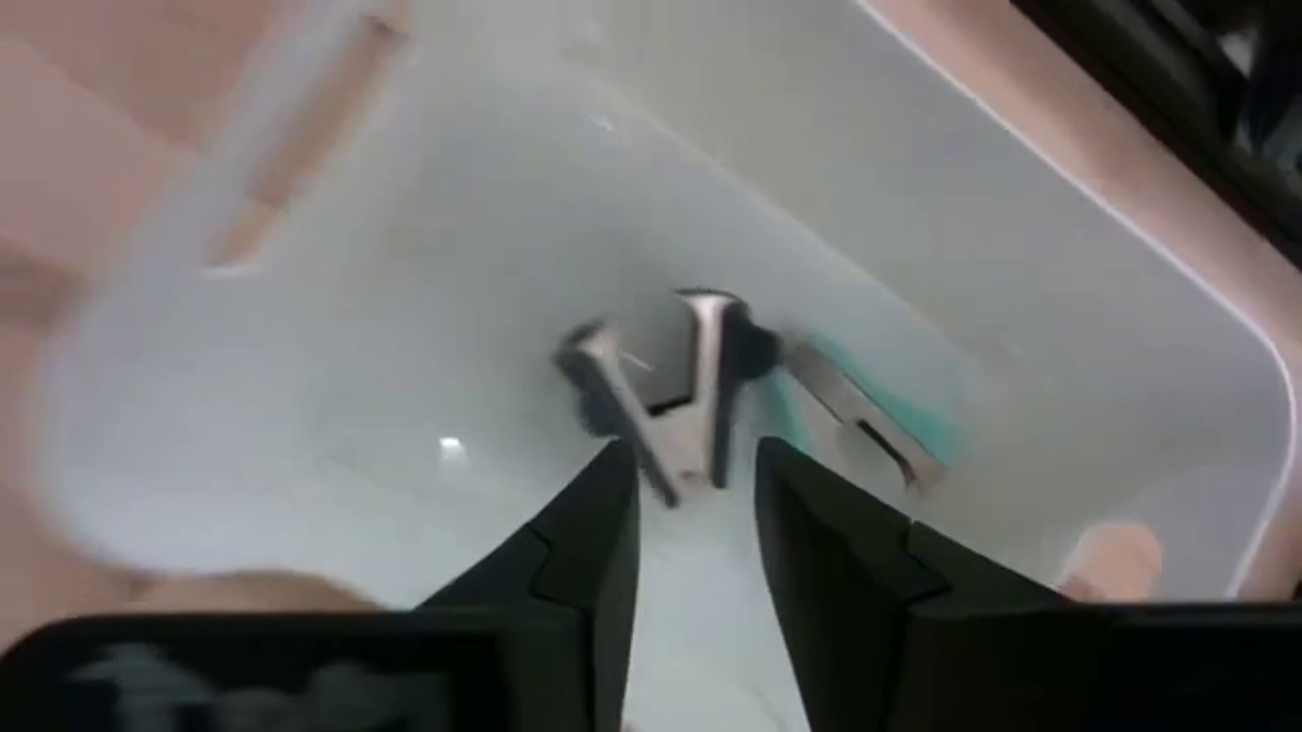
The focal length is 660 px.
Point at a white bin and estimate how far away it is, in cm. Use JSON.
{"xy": [613, 151], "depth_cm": 18.5}
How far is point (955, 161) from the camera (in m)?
0.141
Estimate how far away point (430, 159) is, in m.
0.176
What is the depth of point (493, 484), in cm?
18.1
